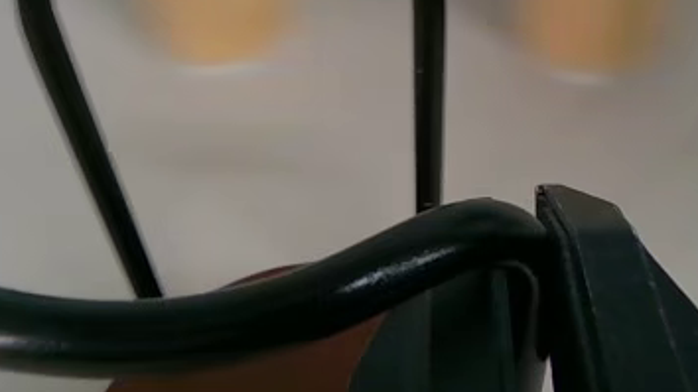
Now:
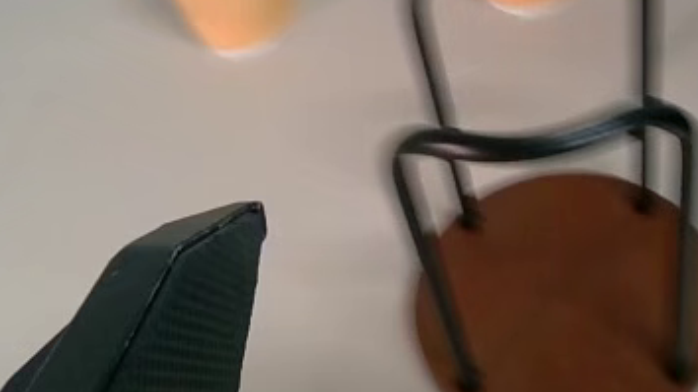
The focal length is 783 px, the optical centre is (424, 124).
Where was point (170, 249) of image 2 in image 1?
on the gripper
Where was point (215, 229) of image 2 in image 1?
on the gripper
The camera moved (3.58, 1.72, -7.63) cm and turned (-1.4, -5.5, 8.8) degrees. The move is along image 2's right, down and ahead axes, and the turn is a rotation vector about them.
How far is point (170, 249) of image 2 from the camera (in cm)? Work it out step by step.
Match in image 1: it moves with the camera, so can't triangulate
Depth by eye ≈ 7.9 cm
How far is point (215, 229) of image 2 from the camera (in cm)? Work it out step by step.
Match in image 1: it moves with the camera, so can't triangulate
Depth by eye ≈ 8.9 cm
